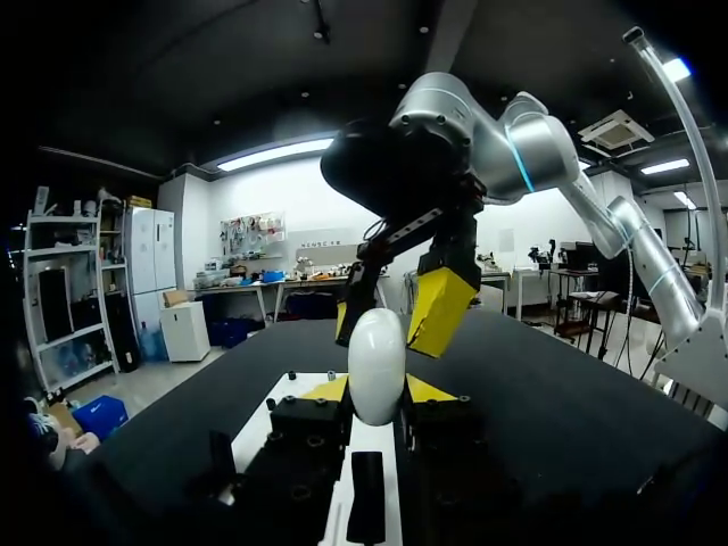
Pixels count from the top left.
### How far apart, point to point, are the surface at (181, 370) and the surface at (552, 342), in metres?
Close to 2.84 meters.

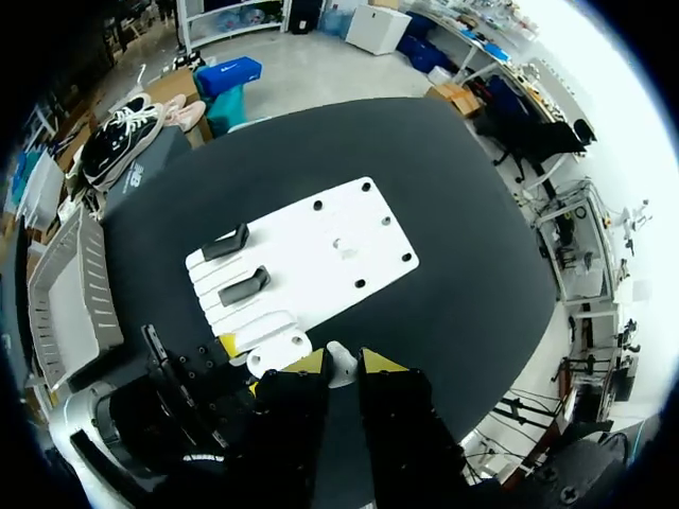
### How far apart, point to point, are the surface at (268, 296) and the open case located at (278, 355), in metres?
Close to 0.13 meters.

